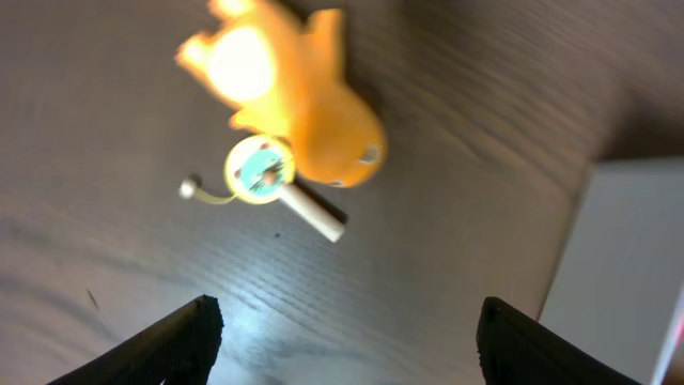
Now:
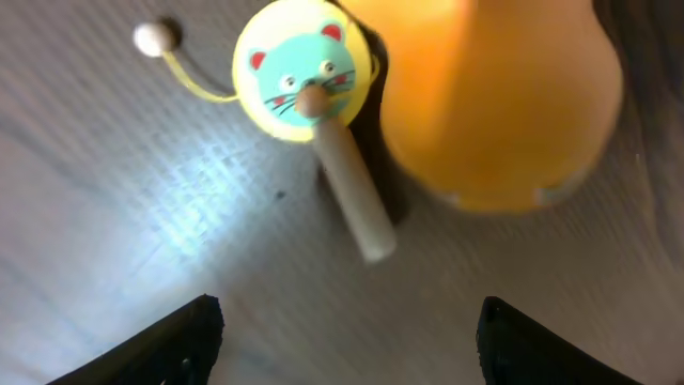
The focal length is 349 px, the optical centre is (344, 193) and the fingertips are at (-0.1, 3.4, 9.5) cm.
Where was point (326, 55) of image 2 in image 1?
[267, 156]
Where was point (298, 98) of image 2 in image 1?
[263, 180]
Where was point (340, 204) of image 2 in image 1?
[305, 220]
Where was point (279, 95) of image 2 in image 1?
[255, 183]
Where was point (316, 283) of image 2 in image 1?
[319, 277]
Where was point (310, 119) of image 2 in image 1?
[272, 186]
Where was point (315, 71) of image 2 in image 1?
[266, 165]
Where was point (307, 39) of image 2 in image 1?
[256, 154]
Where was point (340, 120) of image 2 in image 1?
[286, 180]
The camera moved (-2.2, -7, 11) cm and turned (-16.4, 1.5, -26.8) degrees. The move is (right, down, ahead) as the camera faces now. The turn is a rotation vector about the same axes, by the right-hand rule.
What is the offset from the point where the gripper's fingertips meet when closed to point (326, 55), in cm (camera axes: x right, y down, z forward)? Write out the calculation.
Match in image 1: (267, 156)
Lens distortion: small
Without the rotation = (267, 156) rotated by (16.4, -1.5, 26.8) degrees = (302, 15)
Parallax in y = 15 - 55 = -40 px
Pixels from centre = 15 - 193 = -178 px
Depth = (focal length * move down - pixels from centre * move ahead) / parallax = (349 * (-7) - (-178) * 11) / (-40) = (-2443 - (-1958)) / (-40) = -485 / (-40) = 12.1 cm
Right of the camera = (x - centre x) * depth / focal length = (326 - 344) * 12.1 / 349 = -0.6 cm
Down from the camera = (y - centre y) * depth / focal length = (55 - 193) * 12.1 / 349 = -4.8 cm
Offset = (right, down, depth) - fingertips = (-0.6, -4.8, 12.1) - (-0.1, 3.4, 9.5) = (-0.5, -8.2, 2.6) cm
Between the fingers? no
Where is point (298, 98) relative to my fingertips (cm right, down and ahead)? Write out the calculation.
Match in image 1: (263, 180)
Lens distortion: small
Without the rotation = (263, 180) rotated by (16.4, -1.5, 26.8) degrees = (288, 38)
Parallax in y = 38 - 98 = -60 px
Pixels from centre = 38 - 193 = -155 px
Depth = (focal length * move down - pixels from centre * move ahead) / parallax = (349 * (-7) - (-155) * 11) / (-60) = (-2443 - (-1705)) / (-60) = -738 / (-60) = 12.3 cm
Right of the camera = (x - centre x) * depth / focal length = (298 - 344) * 12.3 / 349 = -1.6 cm
Down from the camera = (y - centre y) * depth / focal length = (98 - 193) * 12.3 / 349 = -3.3 cm
Offset = (right, down, depth) - fingertips = (-1.6, -3.3, 12.3) - (-0.1, 3.4, 9.5) = (-1.5, -6.7, 2.8) cm
Between the fingers? no
